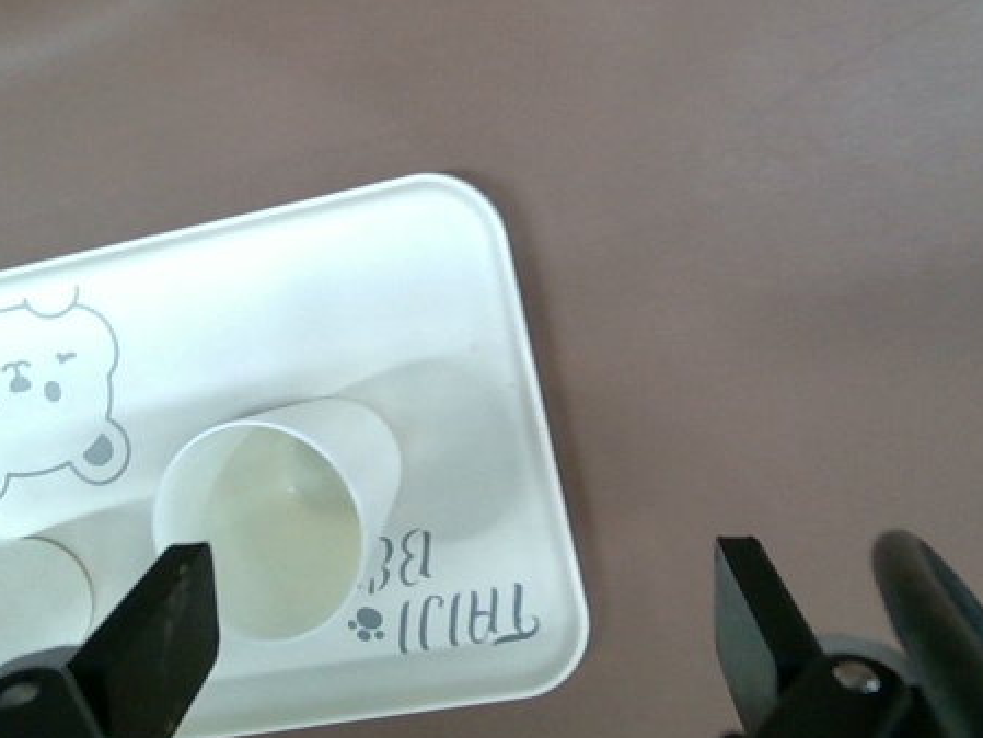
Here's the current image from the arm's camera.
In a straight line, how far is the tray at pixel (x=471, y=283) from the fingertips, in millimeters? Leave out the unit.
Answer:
196
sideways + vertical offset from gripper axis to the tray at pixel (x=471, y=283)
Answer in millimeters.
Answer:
7 left; 21 up
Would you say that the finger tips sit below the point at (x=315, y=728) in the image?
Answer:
no
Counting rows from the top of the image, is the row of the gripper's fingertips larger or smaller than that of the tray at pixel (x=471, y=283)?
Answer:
larger
